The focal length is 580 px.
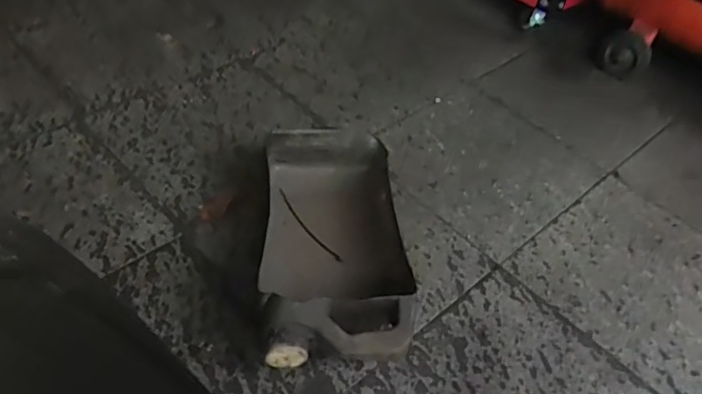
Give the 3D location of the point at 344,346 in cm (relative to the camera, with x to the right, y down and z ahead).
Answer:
(-0.7, 15.5, 59.8)

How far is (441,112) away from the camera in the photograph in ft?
3.337

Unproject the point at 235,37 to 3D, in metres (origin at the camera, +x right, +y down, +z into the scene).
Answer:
(-0.257, -0.354, 1.282)

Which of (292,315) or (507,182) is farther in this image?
(507,182)

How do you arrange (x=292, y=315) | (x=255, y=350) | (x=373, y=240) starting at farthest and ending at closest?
(x=373, y=240), (x=255, y=350), (x=292, y=315)

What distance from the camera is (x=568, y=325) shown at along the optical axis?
2.350 ft

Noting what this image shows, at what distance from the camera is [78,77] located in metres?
1.033

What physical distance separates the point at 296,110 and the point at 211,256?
0.343 m

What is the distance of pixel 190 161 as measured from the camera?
888 millimetres

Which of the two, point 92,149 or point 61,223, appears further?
point 92,149

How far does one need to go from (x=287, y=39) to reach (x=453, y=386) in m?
0.836

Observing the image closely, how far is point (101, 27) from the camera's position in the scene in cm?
120.5

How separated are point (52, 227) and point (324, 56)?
1.978 ft

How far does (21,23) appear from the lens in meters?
1.134

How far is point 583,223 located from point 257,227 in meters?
0.464

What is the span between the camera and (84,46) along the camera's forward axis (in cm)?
113.6

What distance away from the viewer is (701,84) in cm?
96.1

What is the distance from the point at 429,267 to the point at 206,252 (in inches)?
11.59

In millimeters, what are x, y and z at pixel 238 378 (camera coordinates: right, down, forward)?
(-124, 200, 637)

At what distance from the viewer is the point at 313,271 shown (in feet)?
2.495

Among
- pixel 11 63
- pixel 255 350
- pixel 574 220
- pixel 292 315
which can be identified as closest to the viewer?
pixel 292 315

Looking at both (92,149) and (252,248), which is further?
(92,149)

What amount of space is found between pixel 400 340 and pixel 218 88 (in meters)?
0.639
